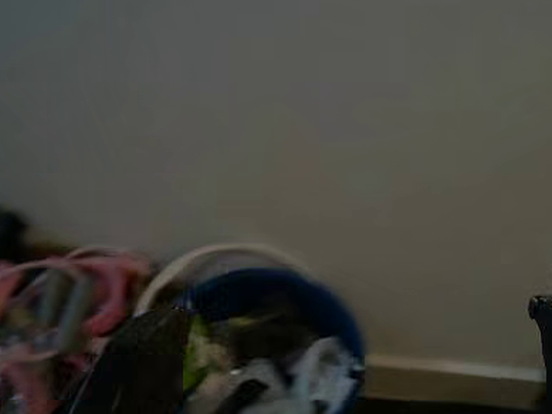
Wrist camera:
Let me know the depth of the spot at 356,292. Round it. about 91 cm
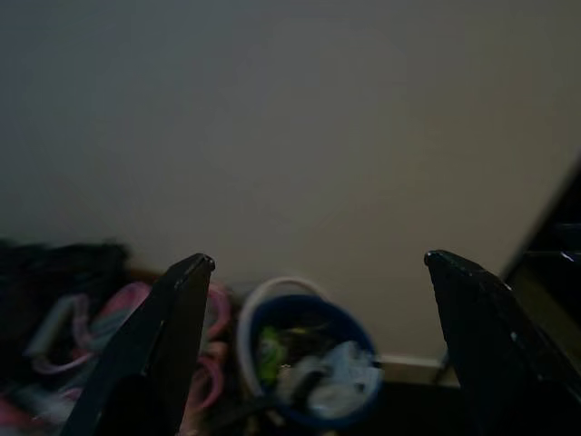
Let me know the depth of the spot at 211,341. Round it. about 68 cm
